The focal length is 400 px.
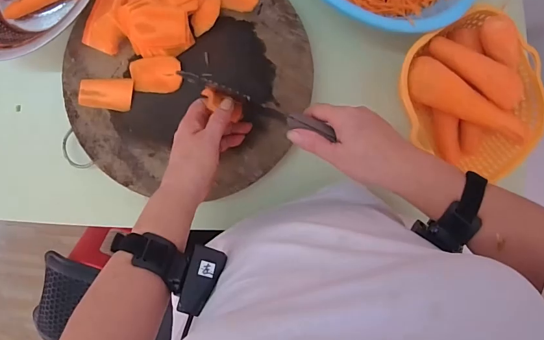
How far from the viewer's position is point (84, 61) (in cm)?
48.6

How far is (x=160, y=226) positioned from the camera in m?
0.37

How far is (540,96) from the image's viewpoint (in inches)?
19.27

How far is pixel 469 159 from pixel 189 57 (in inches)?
17.33

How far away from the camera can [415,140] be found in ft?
1.60

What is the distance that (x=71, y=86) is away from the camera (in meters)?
0.49

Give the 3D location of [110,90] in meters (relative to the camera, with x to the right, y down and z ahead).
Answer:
(-0.214, -0.108, 0.496)

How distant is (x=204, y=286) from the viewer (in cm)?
36.4

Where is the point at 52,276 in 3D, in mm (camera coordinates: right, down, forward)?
(-529, 269, 845)

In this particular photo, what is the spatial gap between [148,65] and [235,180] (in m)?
0.19

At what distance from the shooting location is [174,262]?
364mm

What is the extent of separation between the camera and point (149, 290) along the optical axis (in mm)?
327

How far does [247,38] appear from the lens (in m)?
0.50

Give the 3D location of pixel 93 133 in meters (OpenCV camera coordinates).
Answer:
(-0.244, -0.050, 0.507)
